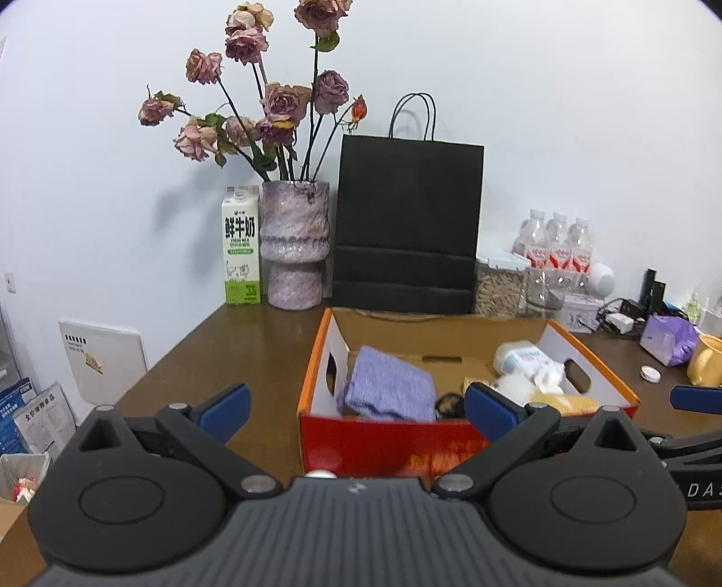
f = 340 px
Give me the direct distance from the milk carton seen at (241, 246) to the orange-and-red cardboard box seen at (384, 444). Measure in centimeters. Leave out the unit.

49.5

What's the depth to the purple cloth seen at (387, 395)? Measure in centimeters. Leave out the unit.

31.1

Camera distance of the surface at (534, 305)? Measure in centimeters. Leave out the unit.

58.2

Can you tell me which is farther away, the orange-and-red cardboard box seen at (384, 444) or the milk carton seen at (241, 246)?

milk carton

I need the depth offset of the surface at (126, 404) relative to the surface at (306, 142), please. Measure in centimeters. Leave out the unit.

-31.6

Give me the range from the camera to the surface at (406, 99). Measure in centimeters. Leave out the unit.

59.1

